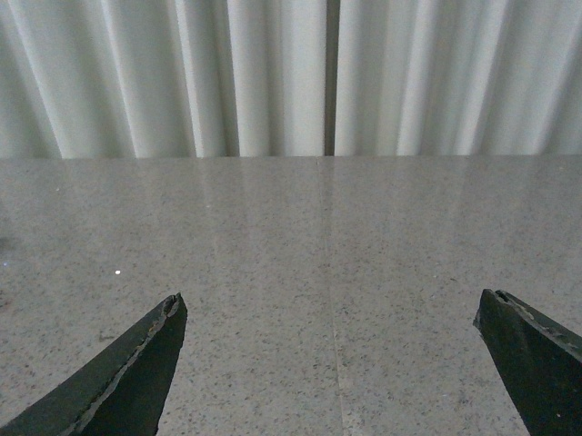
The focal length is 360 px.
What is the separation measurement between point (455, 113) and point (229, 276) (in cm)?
52.6

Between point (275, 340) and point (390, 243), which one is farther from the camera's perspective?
point (390, 243)

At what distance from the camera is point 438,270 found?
36.9cm

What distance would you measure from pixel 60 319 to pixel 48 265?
96 millimetres

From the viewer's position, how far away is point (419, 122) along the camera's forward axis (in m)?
0.644

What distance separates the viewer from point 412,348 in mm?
283

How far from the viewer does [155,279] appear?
35.9 cm

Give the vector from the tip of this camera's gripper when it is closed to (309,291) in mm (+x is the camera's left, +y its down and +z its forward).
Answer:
(-9, 43, 242)

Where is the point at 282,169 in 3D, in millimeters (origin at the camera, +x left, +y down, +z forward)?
(15, -89, 608)

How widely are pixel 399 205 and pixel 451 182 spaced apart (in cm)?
12.9

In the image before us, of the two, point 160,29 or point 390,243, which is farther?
point 160,29

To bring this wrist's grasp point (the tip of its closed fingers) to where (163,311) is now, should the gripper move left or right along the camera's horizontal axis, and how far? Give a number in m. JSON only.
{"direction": "left", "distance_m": 0.039}

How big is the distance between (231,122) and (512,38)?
19.69 inches

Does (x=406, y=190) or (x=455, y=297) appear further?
(x=406, y=190)

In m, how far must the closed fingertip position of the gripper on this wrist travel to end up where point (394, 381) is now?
0.193

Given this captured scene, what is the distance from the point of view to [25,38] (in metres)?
0.565

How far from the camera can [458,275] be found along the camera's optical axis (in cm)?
36.0

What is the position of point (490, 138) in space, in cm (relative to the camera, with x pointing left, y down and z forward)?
(-37.9, -16.0, 68.3)

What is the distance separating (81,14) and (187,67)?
0.187 meters

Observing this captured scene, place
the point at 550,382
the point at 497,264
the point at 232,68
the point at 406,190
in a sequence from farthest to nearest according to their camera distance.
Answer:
the point at 232,68
the point at 406,190
the point at 497,264
the point at 550,382

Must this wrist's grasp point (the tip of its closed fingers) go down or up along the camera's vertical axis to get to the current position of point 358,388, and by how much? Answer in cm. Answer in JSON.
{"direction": "down", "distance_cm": 9.4}

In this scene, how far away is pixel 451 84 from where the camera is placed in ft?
2.055

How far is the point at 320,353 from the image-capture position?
0.918 ft

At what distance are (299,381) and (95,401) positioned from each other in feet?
0.712

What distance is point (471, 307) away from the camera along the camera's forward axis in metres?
0.322

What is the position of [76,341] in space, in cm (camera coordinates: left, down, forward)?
(17.4, 9.7, 29.2)

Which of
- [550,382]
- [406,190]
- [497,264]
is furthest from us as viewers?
[406,190]
